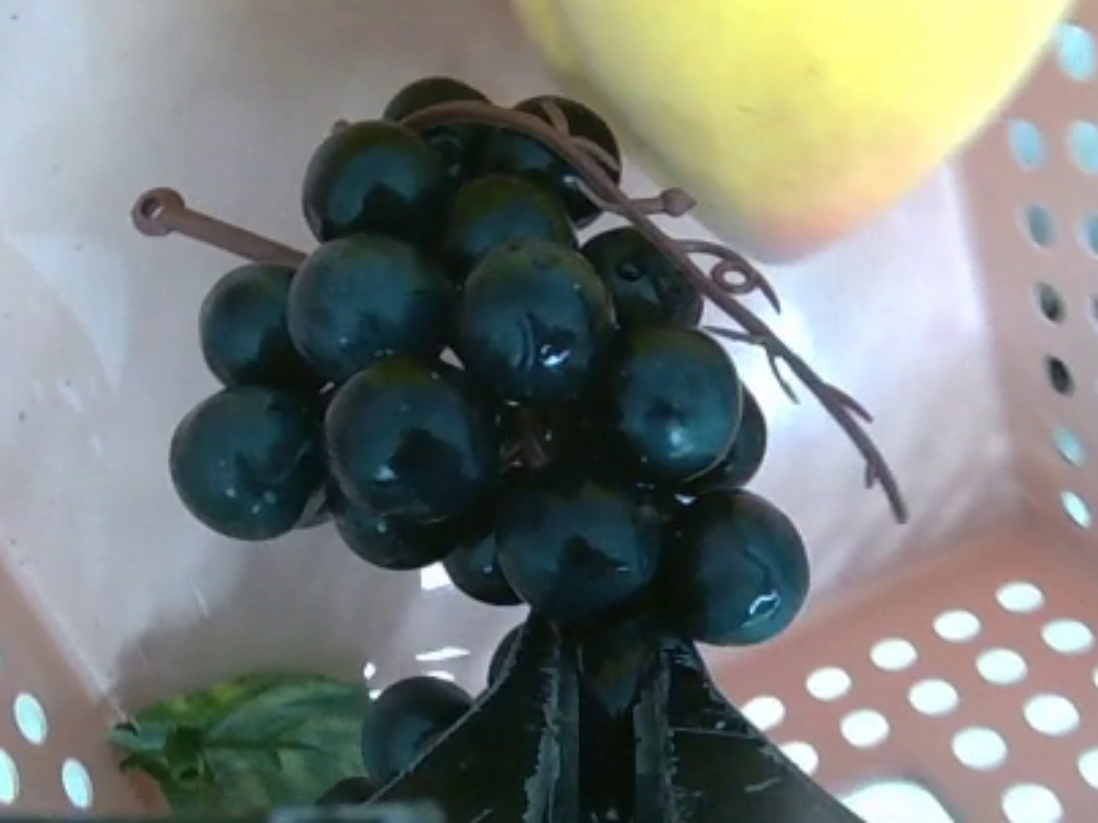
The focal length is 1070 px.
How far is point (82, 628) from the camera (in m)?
0.19
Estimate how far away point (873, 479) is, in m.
0.22
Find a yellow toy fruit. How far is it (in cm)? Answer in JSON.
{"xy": [797, 14], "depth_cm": 11.9}
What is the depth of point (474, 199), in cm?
12.1
